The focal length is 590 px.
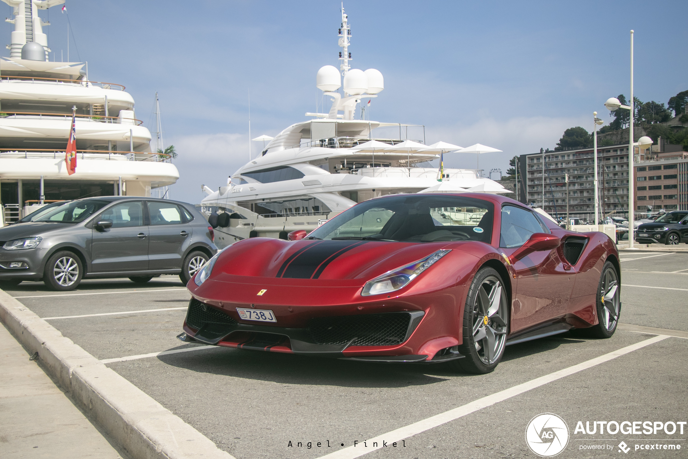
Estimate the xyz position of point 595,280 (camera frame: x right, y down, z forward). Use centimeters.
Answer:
(223, 45, 522)

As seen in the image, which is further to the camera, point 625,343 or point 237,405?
point 625,343

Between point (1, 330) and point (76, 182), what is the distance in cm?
2720

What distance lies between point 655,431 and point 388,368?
5.46 ft

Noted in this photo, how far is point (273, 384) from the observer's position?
136 inches

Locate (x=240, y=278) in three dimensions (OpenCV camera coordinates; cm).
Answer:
(-67, 32, 385)

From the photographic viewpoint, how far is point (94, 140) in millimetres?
32531

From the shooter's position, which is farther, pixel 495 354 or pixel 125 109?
pixel 125 109

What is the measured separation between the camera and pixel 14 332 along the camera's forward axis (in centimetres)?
531

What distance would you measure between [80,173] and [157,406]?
2890 centimetres

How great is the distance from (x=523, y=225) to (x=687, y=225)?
1031 inches

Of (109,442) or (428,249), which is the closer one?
(109,442)

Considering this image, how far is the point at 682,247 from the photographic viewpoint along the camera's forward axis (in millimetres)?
22641

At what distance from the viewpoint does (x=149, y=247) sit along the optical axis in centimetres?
938

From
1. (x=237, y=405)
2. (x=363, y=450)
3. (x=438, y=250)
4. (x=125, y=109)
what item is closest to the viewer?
(x=363, y=450)

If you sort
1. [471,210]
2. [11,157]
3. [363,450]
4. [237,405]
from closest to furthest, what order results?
[363,450], [237,405], [471,210], [11,157]

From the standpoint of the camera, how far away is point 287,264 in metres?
3.84

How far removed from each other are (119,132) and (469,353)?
103 feet

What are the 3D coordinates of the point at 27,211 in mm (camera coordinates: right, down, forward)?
(-13772, -783, 25609)

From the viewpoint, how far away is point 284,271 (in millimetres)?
3758

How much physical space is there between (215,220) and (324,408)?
31.8 m

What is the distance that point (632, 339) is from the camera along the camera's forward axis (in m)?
5.20

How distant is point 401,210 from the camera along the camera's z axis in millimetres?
4711
